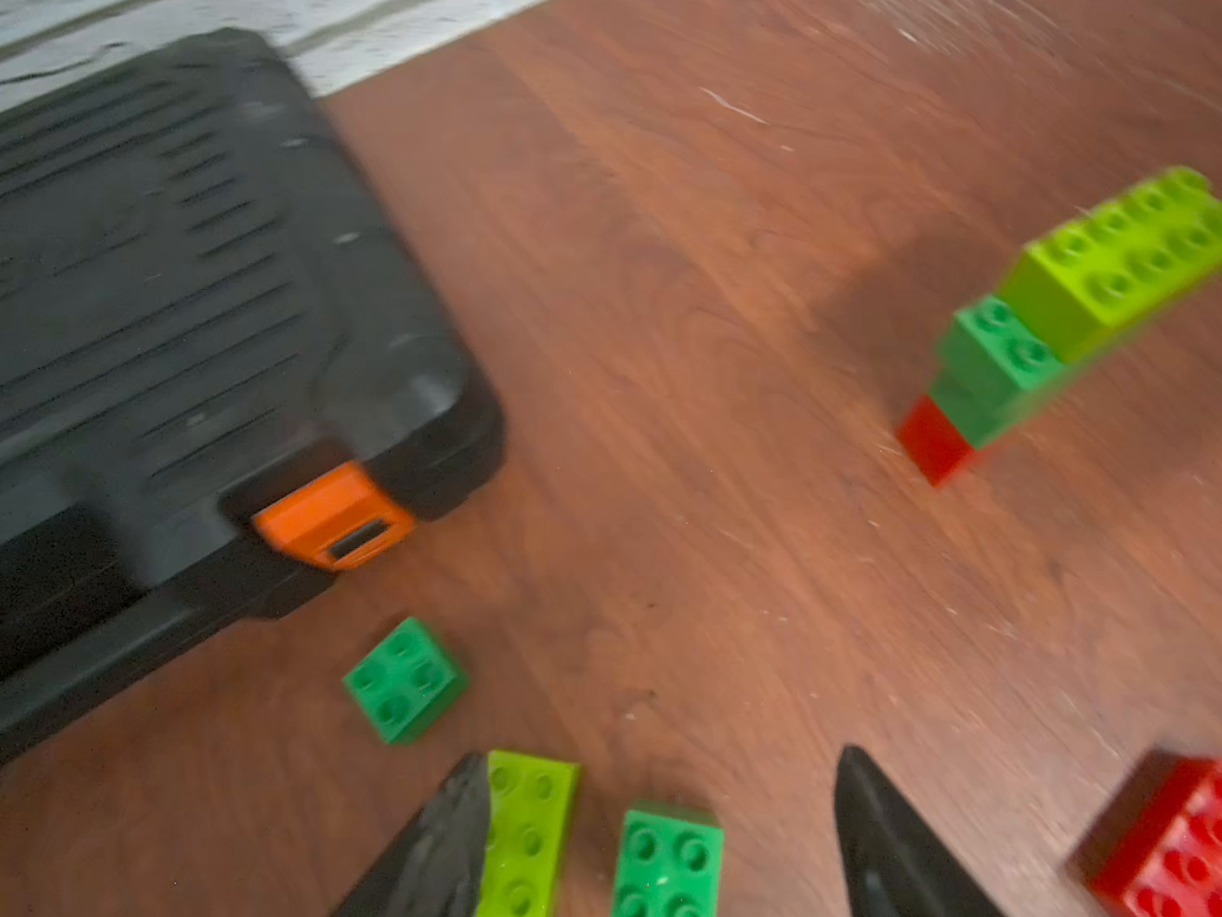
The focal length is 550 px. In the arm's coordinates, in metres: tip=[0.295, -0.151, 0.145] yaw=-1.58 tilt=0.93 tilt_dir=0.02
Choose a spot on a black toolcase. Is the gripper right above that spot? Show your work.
Black toolcase: pixel (149, 330)
Spot straight below the gripper: (680, 753)
Offset right in the image ≈ -0.206 m
Offset up in the image ≈ 0.141 m
Image right, in the arm's axes = (cos(yaw), sin(yaw)) = (cos(-1.58), sin(-1.58)) = (-0.009, -1.000)
Image up, in the arm's axes = (-sin(yaw), cos(yaw)) = (1.000, -0.009)
Move = offset right × image right + offset up × image up = -0.206 × (-0.009, -1.000) + 0.141 × (1.000, -0.009) = (0.143, 0.205) m
Target = tip + move = (0.295, -0.151) + (0.143, 0.205) = (0.438, 0.054) m
Distance to move = √(0.143² + 0.205²) = 0.250 m
Lined up (within 0.02 m)? 0.250 ≥ 0.02, so no
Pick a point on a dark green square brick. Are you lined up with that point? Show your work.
Dark green square brick: pixel (665, 866)
Spot straight below the gripper: (680, 753)
Offset right in the image ≈ -0.004 m
Offset up in the image ≈ -0.029 m
Image right, in the arm's axes = (cos(yaw), sin(yaw)) = (cos(-1.58), sin(-1.58)) = (-0.009, -1.000)
Image up, in the arm's axes = (-sin(yaw), cos(yaw)) = (1.000, -0.009)
Move = offset right × image right + offset up × image up = -0.004 × (-0.009, -1.000) + (-0.029) × (1.000, -0.009) = (-0.029, 0.004) m
Target = tip + move = (0.295, -0.151) + (-0.029, 0.004) = (0.266, -0.147) m
Distance to move = √((-0.029)² + 0.004²) = 0.029 m
Lined up (within 0.02 m)? 0.029 ≥ 0.02, so no
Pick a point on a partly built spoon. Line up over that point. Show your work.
Partly built spoon: pixel (1084, 306)
Spot straight below the gripper: (680, 753)
Offset right in the image ≈ 0.122 m
Offset up in the image ≈ 0.111 m
Image right, in the arm's axes = (cos(yaw), sin(yaw)) = (cos(-1.58), sin(-1.58)) = (-0.009, -1.000)
Image up, in the arm's axes = (-sin(yaw), cos(yaw)) = (1.000, -0.009)
Move = offset right × image right + offset up × image up = 0.122 × (-0.009, -1.000) + 0.111 × (1.000, -0.009) = (0.110, -0.123) m
Target = tip + move = (0.295, -0.151) + (0.110, -0.123) = (0.405, -0.274) m
Distance to move = √(0.110² + (-0.123)²) = 0.165 m
Lined up before moving (within 0.02 m)? 0.165 ≥ 0.02, so no
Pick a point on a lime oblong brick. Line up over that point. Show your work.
Lime oblong brick: pixel (528, 842)
Spot straight below the gripper: (680, 753)
Offset right in the image ≈ -0.053 m
Offset up in the image ≈ -0.025 m
Image right, in the arm's axes = (cos(yaw), sin(yaw)) = (cos(-1.58), sin(-1.58)) = (-0.009, -1.000)
Image up, in the arm's axes = (-sin(yaw), cos(yaw)) = (1.000, -0.009)
Move = offset right × image right + offset up × image up = -0.053 × (-0.009, -1.000) + (-0.025) × (1.000, -0.009) = (-0.025, 0.053) m
Target = tip + move = (0.295, -0.151) + (-0.025, 0.053) = (0.270, -0.098) m
Distance to move = √((-0.025)² + 0.053²) = 0.059 m
Lined up before moving (within 0.02 m)? 0.059 ≥ 0.02, so no
